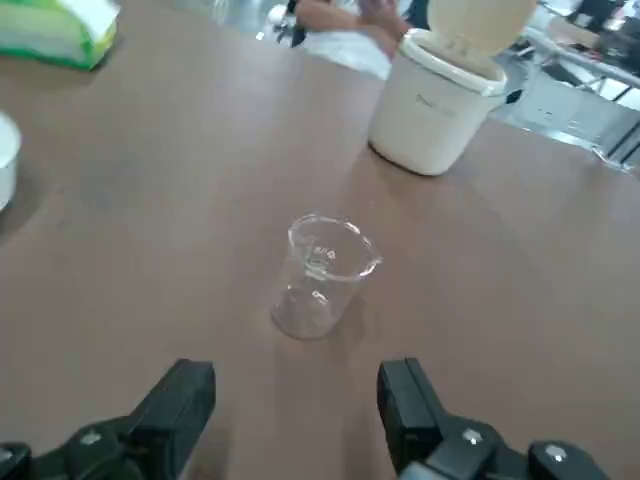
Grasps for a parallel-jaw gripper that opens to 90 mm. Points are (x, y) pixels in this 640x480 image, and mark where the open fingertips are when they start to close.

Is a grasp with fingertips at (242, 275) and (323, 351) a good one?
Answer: No

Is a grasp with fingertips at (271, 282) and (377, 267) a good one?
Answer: Yes

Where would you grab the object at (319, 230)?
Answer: [[287, 242], [366, 299]]

